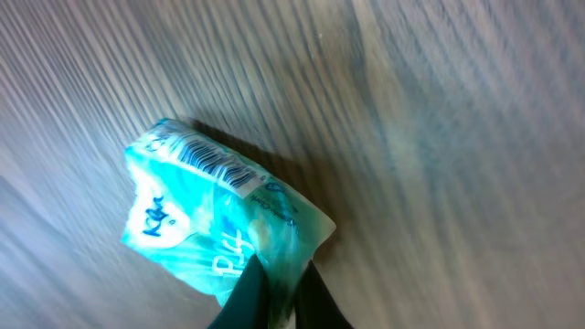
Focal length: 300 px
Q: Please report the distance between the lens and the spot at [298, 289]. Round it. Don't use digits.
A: Three inches
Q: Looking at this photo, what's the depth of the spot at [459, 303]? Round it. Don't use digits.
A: Five inches
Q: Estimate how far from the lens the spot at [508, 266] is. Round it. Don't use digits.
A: Five inches
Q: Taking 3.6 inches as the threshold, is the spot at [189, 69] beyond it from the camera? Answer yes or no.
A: Yes
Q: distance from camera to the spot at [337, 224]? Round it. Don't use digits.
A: Five inches
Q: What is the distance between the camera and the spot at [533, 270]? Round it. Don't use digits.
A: Five inches
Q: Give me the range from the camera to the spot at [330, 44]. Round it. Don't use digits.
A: Four inches
